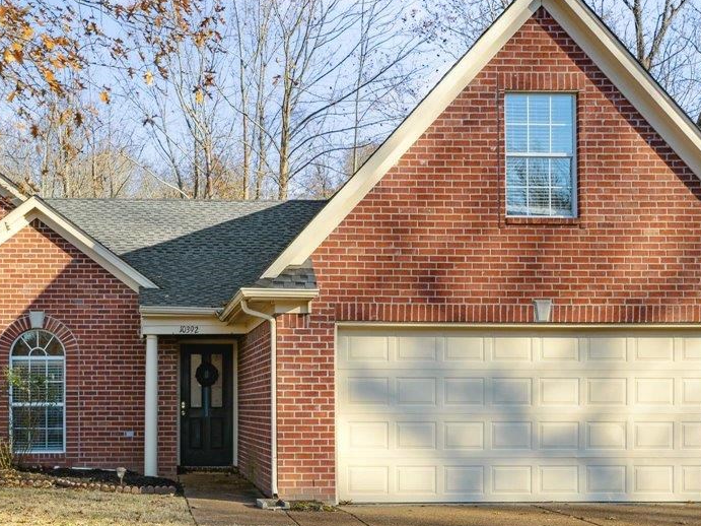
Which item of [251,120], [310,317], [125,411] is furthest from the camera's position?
[251,120]

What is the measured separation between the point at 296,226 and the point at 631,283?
7.83 m

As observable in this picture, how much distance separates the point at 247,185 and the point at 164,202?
37.2ft

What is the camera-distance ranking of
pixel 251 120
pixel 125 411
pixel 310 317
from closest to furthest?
pixel 310 317 < pixel 125 411 < pixel 251 120

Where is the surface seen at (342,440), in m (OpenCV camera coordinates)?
(-0.11, 2.13, 14.55)

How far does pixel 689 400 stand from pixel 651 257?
1848mm

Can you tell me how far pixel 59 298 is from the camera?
18.2m

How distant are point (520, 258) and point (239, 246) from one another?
22.9ft

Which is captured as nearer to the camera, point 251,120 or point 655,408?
point 655,408

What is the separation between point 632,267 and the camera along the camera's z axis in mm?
14970

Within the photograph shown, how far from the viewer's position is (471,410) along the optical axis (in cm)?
1483

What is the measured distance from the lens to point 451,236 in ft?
48.2

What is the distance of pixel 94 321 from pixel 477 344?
21.2ft

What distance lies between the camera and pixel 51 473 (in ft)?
57.2

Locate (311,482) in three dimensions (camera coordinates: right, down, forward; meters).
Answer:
(-0.46, 2.60, 14.28)

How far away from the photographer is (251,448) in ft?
56.1

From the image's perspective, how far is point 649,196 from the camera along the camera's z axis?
49.3 feet

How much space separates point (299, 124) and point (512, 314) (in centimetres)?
2002

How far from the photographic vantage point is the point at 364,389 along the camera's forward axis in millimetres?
14645

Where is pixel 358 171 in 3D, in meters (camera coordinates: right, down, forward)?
(0.09, -1.10, 14.44)

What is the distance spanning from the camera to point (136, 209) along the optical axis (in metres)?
22.2

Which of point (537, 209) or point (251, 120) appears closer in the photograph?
point (537, 209)

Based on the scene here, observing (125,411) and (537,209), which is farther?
(125,411)
